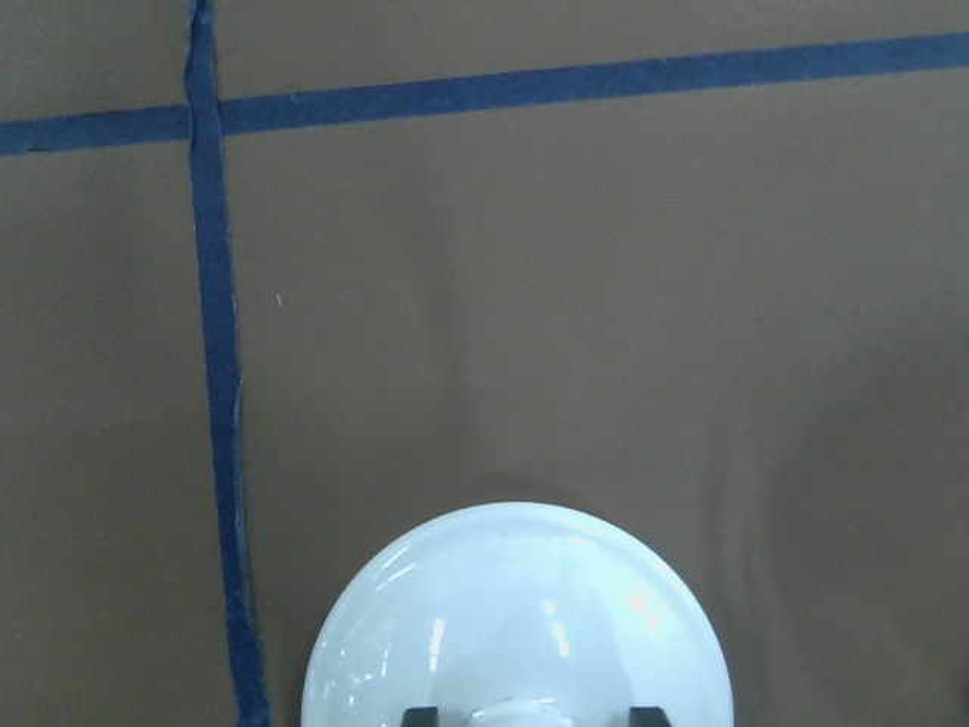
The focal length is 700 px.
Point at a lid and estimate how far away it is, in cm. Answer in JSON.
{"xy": [515, 621], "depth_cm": 18.5}
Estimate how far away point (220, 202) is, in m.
0.196
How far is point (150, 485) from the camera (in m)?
0.195
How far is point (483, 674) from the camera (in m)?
0.184
